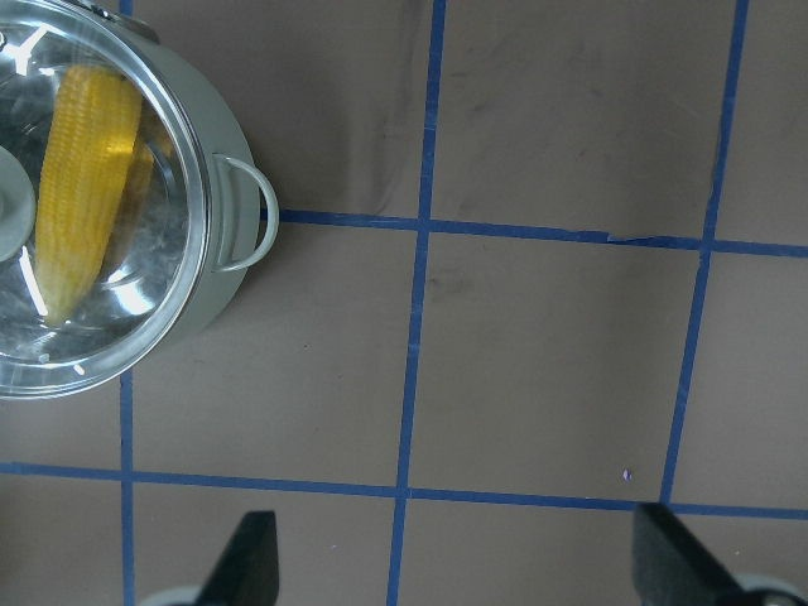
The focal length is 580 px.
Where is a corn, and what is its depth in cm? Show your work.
Location: (96, 112)
Endpoints: (53, 326), (105, 70)
Span in the image = sqrt((105 - 53)^2 + (326 - 70)^2) = 261 px
Actual span: about 18.3 cm
Depth = focal length * actual span / span in the image = 580 * 18.3 / 261 = 40.7 cm
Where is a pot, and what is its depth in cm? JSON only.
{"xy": [130, 179], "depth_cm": 41.0}
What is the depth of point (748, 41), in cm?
45.5
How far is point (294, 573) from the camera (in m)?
0.54
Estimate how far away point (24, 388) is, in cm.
37.1
